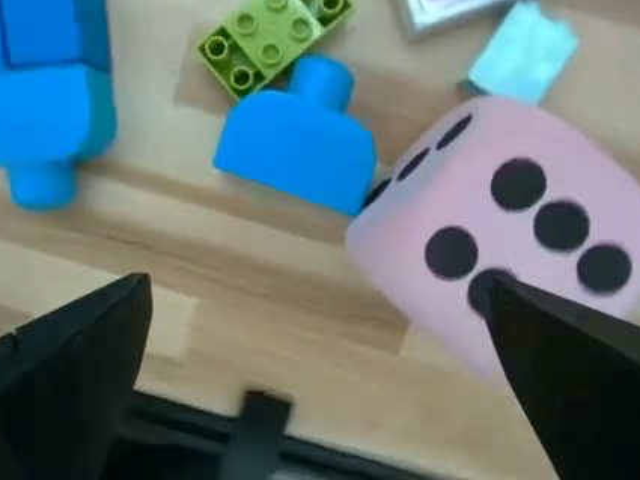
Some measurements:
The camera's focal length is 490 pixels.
Looking at the image, how far left or right of the fingertips is the green block at (274, 21) (meters)? Number only. Use signs: + is right. Answer: -0.011
Looking at the image, how far left or right of the fingertips is the pink die (meters)? Number only. Positive means right. Answer: 0.062
How much should the hand move in the plane at right angles to the fingers to point right at the blue block at (298, 134) (meters)? Number only. Positive means right and down. Answer: -0.001, -0.015
